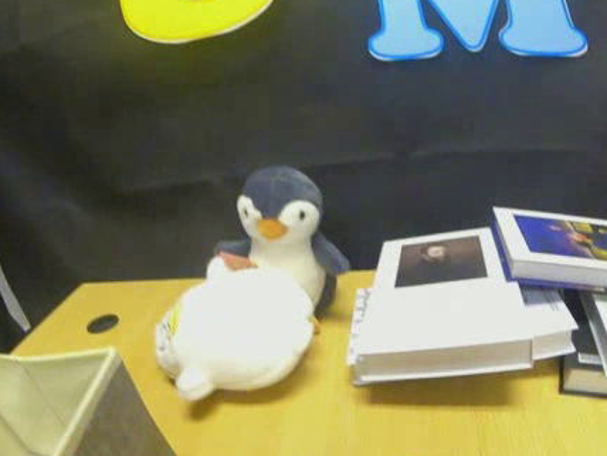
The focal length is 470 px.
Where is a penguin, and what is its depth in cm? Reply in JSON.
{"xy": [285, 246], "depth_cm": 56.6}
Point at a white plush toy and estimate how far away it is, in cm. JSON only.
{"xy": [234, 331], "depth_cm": 47.7}
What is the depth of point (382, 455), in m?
0.396
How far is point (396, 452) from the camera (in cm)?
39.4
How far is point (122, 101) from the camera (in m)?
0.738
